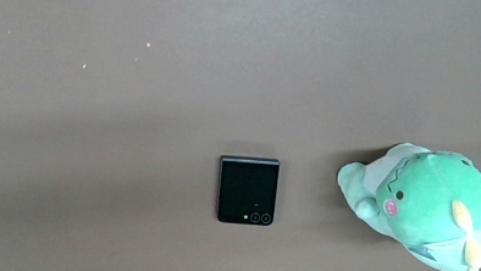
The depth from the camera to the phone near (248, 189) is 58.5 centimetres.
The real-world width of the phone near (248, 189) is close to 7.1 centimetres.
